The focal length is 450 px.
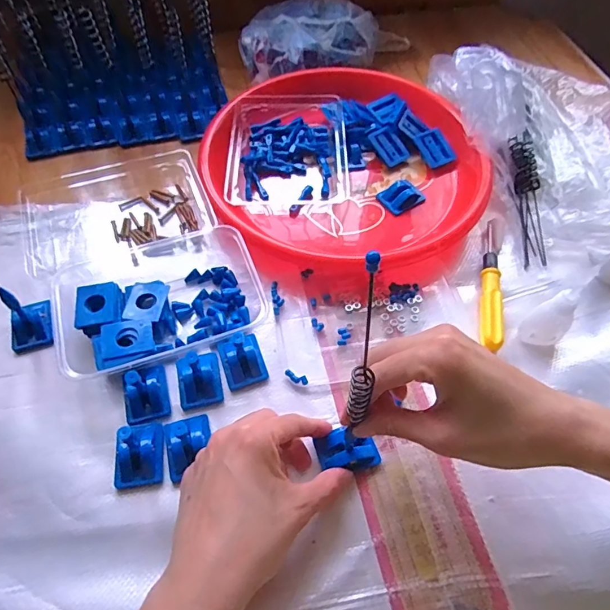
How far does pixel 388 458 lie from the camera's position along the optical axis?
34.4cm

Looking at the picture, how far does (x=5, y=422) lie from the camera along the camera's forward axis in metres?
0.35

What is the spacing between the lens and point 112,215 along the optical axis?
0.47 metres

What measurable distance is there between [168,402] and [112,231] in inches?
8.03

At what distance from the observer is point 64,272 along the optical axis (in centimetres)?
43.2

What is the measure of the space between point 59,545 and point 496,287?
1.309 ft

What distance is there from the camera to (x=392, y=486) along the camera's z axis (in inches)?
13.12

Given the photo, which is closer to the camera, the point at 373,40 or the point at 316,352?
the point at 316,352

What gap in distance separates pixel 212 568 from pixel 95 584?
0.364 ft

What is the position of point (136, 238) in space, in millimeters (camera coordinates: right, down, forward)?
(-171, -68, 459)

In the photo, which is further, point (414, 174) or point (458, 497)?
point (414, 174)

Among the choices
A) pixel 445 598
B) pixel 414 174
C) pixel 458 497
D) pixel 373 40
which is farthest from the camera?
pixel 373 40

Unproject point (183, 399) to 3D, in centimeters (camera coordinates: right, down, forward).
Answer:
(-9.7, 7.5, 36.1)

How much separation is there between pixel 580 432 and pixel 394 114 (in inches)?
16.11

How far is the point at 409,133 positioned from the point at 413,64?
0.20 meters

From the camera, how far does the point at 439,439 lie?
26.6 centimetres

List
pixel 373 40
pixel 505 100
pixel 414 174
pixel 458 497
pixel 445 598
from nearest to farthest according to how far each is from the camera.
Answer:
pixel 445 598
pixel 458 497
pixel 505 100
pixel 414 174
pixel 373 40

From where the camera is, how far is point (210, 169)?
0.47 m

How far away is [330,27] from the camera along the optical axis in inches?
23.53

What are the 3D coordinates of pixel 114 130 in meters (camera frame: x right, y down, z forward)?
(-0.227, -0.208, 0.535)

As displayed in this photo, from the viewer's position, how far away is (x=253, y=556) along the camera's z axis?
9.89 inches

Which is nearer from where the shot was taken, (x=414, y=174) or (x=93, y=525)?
(x=93, y=525)

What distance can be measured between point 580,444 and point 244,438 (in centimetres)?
18.7
